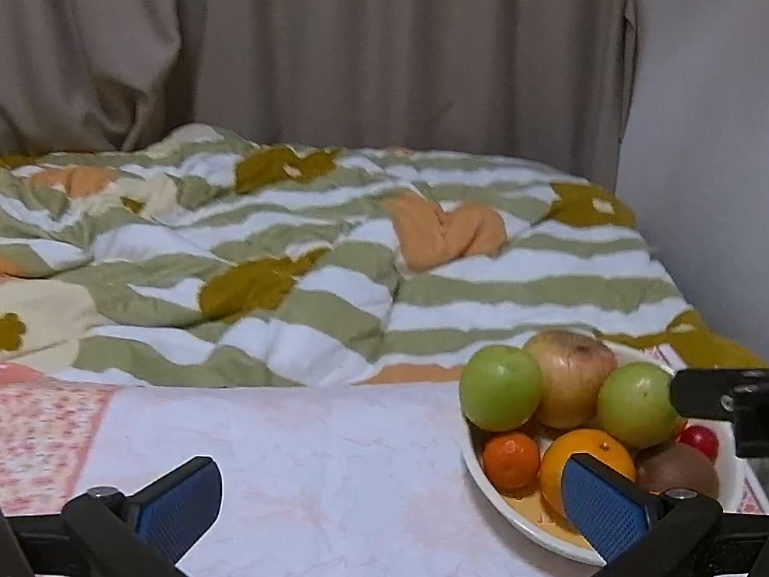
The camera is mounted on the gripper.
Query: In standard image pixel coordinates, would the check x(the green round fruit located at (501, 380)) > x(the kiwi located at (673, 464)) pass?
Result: No.
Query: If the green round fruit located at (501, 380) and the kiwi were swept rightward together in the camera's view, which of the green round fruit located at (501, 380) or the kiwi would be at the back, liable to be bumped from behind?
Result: The green round fruit.
